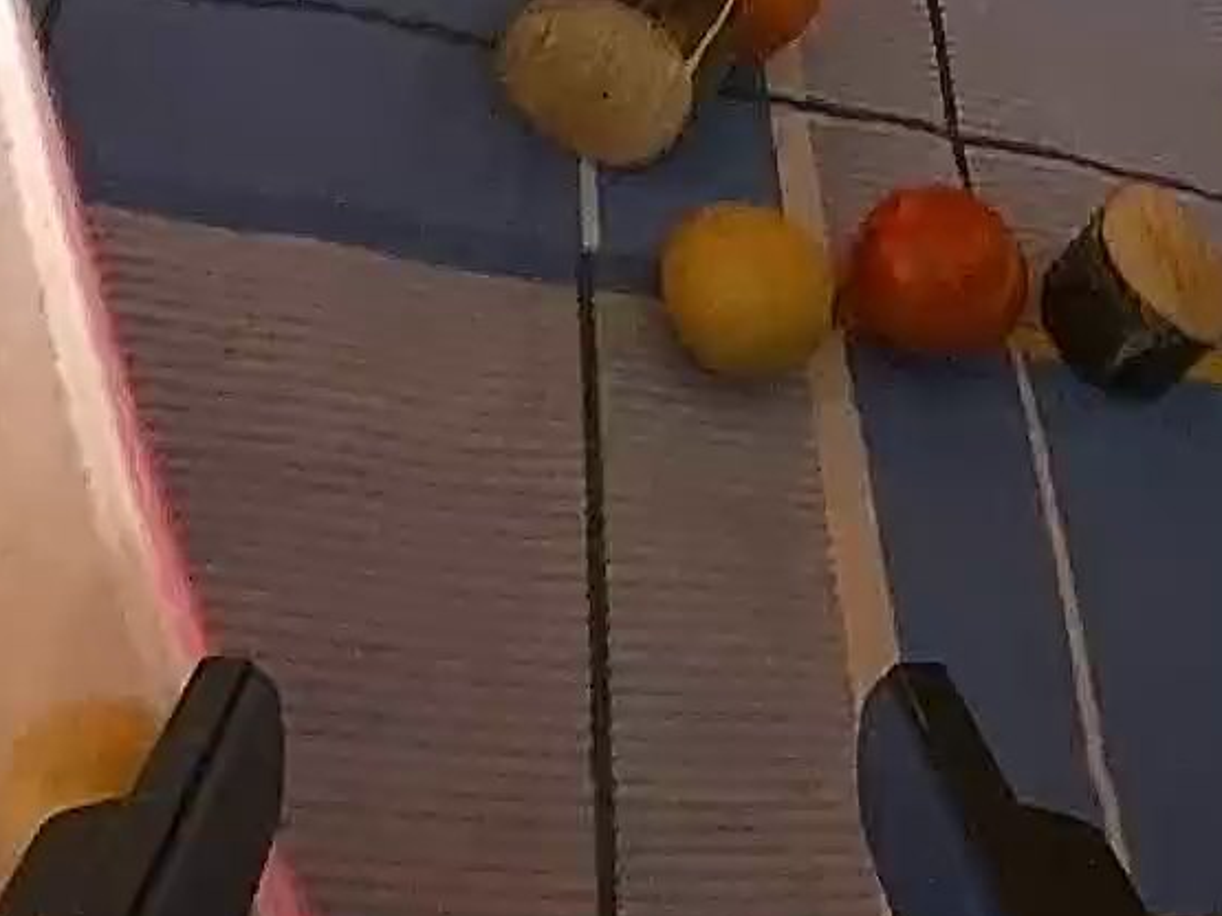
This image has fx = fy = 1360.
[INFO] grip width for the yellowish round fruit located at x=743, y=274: 2.6 cm
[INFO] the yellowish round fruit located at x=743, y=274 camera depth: 20.5 cm
